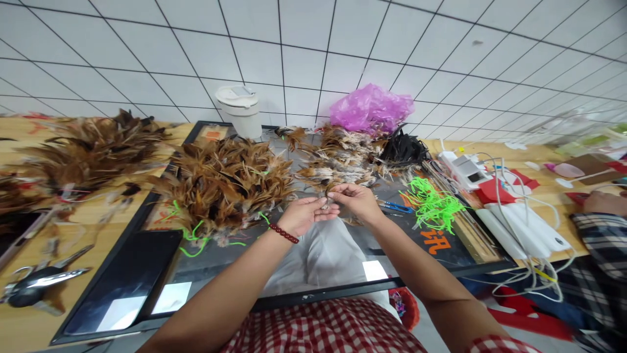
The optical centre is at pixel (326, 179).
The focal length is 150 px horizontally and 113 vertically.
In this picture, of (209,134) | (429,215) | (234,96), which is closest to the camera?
(234,96)

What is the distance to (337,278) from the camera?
1.283 feet

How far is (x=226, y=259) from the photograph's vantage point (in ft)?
0.910

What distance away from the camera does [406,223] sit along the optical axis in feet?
1.267

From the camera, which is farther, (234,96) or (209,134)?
(209,134)

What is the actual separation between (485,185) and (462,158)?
5.40 inches

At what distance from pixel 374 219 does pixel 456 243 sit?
26.6cm

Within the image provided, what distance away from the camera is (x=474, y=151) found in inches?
28.46

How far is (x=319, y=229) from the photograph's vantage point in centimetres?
47.5

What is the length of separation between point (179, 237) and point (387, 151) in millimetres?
570

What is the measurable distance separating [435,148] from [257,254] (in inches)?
30.56

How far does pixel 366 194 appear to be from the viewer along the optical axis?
1.013 ft

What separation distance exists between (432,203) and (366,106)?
1.238ft

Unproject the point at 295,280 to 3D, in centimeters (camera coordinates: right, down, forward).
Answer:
(-8.6, 37.3, 42.8)

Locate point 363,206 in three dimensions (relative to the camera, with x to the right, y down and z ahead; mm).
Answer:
(71, 72, 295)

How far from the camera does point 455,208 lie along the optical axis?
40.5cm

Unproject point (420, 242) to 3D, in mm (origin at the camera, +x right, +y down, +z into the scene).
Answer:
(222, 200, 366)

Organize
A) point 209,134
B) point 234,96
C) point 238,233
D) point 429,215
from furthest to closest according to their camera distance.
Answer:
1. point 209,134
2. point 429,215
3. point 234,96
4. point 238,233

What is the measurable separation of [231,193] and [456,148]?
877mm

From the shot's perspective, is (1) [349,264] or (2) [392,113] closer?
(1) [349,264]

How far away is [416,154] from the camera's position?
51.8 centimetres

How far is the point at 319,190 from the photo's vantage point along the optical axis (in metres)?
0.326
